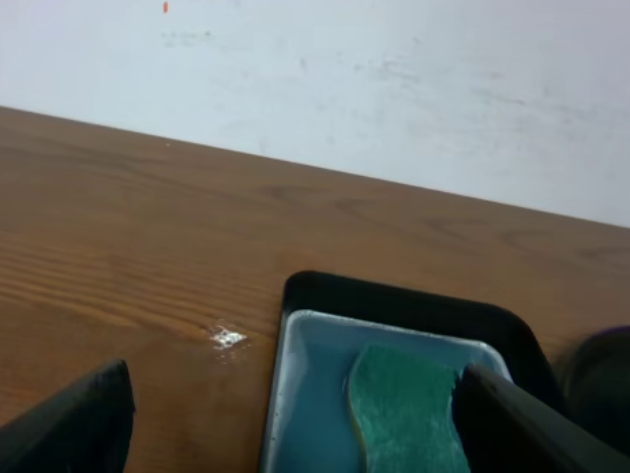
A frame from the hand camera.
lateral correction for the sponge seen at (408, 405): right
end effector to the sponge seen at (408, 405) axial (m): 0.12
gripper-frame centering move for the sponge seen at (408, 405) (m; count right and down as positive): (0.07, 0.14)
